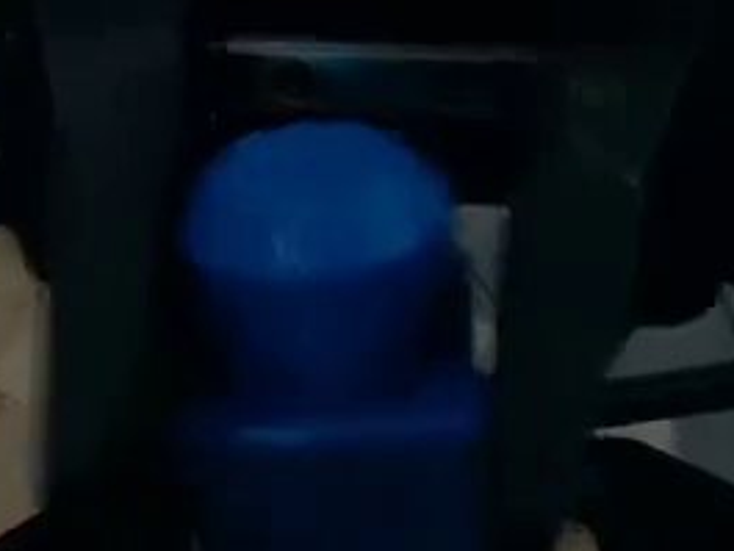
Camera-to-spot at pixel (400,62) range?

approximately 12.4 cm

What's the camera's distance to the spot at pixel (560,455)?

approximately 6.5 cm

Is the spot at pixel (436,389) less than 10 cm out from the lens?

yep

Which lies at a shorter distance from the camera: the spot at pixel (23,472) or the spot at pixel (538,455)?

the spot at pixel (538,455)

